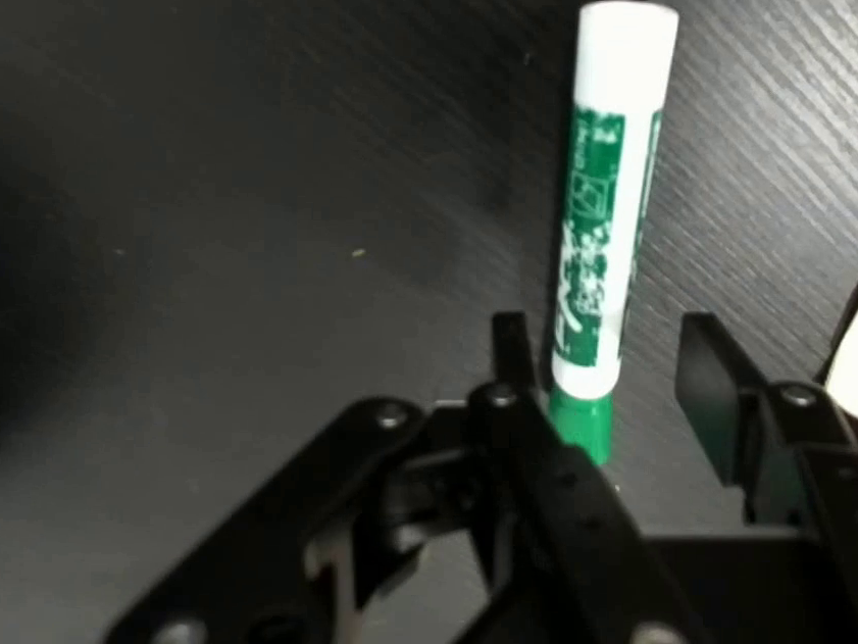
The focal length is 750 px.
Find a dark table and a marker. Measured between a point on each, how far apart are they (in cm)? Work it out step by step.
Dark table: at (265, 164), depth ≈ 17.0 cm
Marker: at (613, 205), depth ≈ 15.9 cm
Difference in the image plane ≈ 7.8 cm
Depth difference = 17.0 - 15.9 = 1.1 cm
Straight-line distance = √(difference in the image plane² + depth difference²) = √(7.8² + 1.1²) = 7.9 cm
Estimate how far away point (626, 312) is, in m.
0.186
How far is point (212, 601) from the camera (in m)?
0.082
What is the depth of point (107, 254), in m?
0.183
